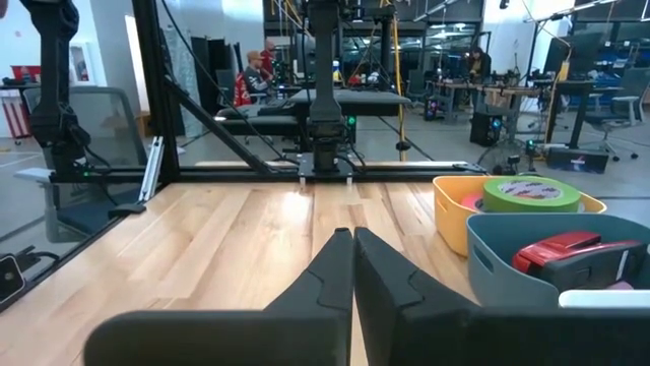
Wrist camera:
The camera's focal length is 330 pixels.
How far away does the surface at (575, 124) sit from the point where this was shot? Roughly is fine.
4.2 m.

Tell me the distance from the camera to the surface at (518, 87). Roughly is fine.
4.7 m.

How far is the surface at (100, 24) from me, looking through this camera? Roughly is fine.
4.5 m.

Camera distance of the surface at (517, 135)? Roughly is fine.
5.0 m.

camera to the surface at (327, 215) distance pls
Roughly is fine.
0.6 m.

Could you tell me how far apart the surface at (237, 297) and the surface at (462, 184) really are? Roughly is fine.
0.4 m.

